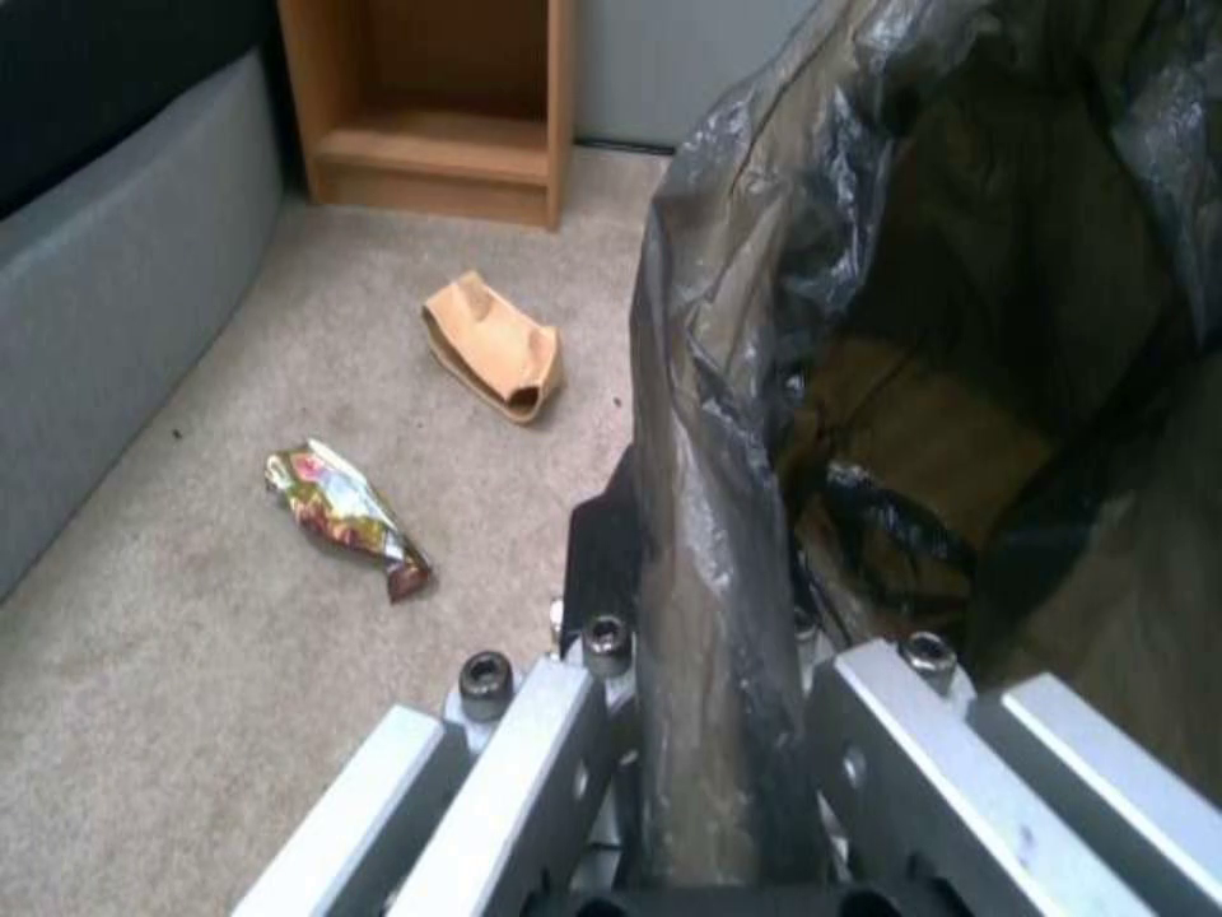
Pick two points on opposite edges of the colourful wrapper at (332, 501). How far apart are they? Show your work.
True span: about 18.8 cm
Edge pixels: (282, 451), (420, 589)
Span in pixels = sqrt((420 - 282)^2 + (589 - 451)^2) = 195 px
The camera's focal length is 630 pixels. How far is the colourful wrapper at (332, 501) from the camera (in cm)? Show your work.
Depth = focal length * true span / span in pixels = 630 * 18.8 / 195 = 60.7 cm
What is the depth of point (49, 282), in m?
0.526
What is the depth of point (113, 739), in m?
0.456
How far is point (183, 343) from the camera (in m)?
0.697
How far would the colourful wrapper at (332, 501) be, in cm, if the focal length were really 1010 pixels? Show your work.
Depth = focal length * true span / span in pixels = 1010 * 18.8 / 195 = 97.4 cm
